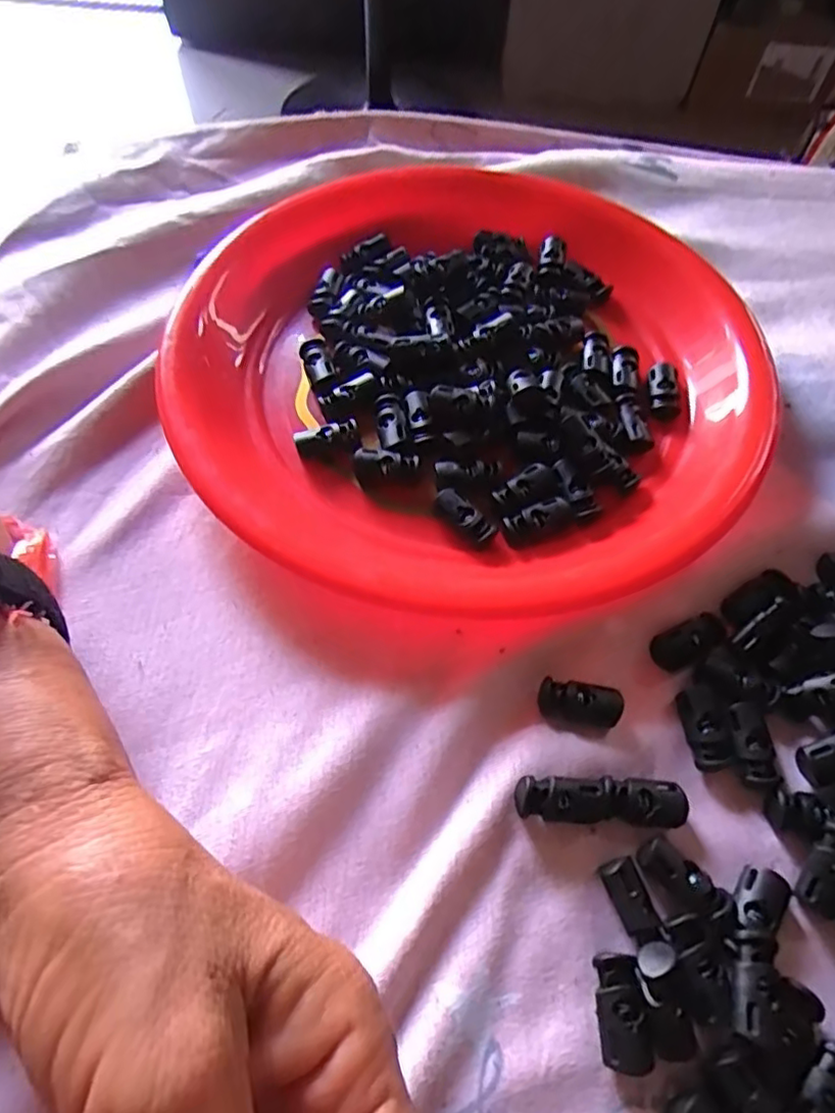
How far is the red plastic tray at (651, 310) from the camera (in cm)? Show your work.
Edges: (155, 392), (779, 392)
Actual span ~ 28.5 cm
Apparent span = 779 - 155 = 624 px
Focal length ~ 620 px
Distance = focal length * actual span / apparent span = 620 * 28.5 / 624 = 28.3 cm
